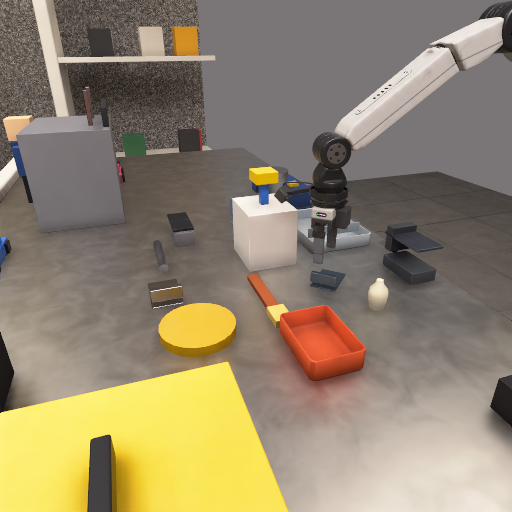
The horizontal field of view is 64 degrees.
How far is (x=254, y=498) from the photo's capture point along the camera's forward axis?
29.0cm

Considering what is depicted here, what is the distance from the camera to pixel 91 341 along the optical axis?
68.1 cm

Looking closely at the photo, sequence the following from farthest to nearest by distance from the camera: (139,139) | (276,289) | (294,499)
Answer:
(139,139), (276,289), (294,499)

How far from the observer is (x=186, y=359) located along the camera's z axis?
637 millimetres

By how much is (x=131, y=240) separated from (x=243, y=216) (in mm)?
350

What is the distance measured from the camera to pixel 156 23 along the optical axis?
2.538 m

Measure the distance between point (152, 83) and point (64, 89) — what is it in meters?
0.696

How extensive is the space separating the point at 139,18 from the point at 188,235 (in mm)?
2109

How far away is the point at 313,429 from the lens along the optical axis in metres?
0.514

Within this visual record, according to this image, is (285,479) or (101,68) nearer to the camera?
(285,479)

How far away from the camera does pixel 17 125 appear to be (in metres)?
1.250

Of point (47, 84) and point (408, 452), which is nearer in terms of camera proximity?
point (408, 452)

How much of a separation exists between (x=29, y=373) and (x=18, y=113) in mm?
2431

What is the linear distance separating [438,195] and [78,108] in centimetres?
332.2

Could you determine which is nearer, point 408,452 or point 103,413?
point 103,413

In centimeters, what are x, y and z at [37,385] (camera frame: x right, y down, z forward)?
(-31.4, 18.6, 59.0)

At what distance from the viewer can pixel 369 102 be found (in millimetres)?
687

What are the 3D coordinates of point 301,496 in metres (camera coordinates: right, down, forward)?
(0.048, 0.256, 0.436)

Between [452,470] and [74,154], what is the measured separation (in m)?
1.038

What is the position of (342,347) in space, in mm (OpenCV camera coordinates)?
(138, 146, 654)

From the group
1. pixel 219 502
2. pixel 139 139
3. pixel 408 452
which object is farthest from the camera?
pixel 139 139

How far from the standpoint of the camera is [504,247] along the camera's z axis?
2973 millimetres

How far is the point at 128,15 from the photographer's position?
2476 mm
